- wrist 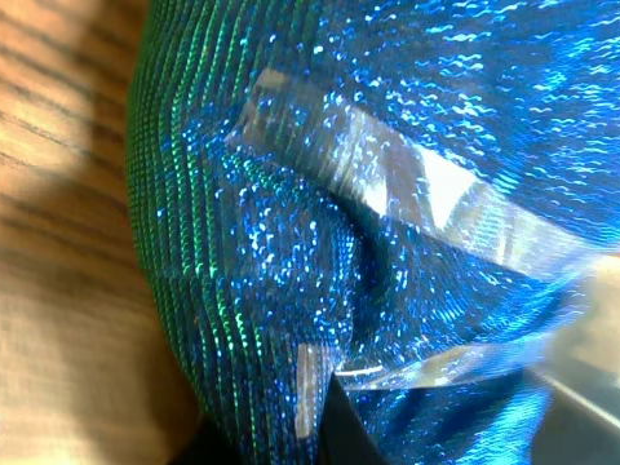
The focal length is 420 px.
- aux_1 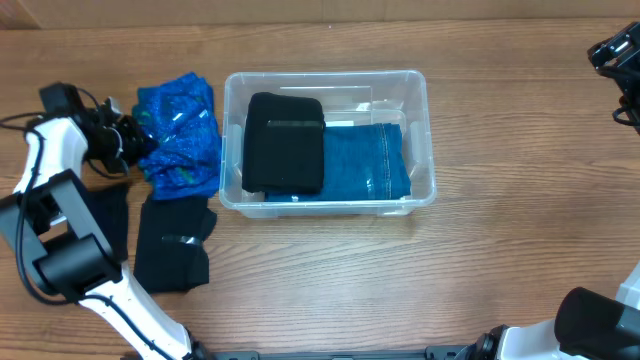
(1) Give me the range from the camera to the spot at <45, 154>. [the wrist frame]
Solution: approximately 95 mm
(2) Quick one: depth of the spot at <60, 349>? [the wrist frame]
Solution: approximately 109 mm
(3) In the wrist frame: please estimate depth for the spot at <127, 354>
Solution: approximately 120 mm
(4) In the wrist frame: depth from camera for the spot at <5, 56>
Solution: approximately 87 mm
